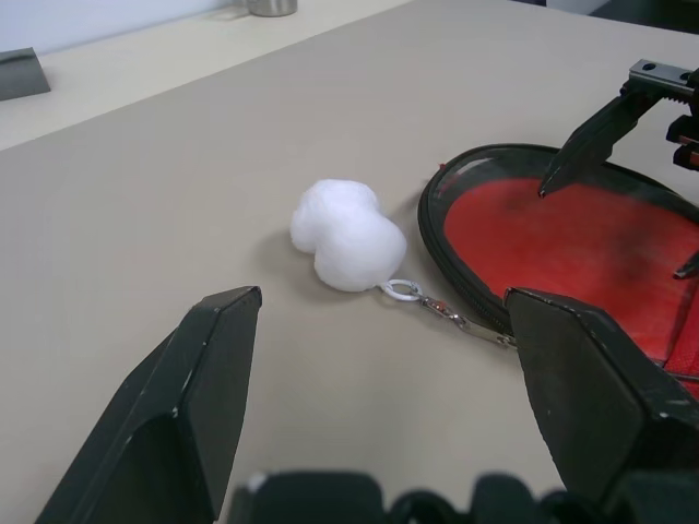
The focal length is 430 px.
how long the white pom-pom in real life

6.2 cm.

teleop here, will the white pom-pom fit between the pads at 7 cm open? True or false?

True.

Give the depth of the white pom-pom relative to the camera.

It's 21.2 cm away.

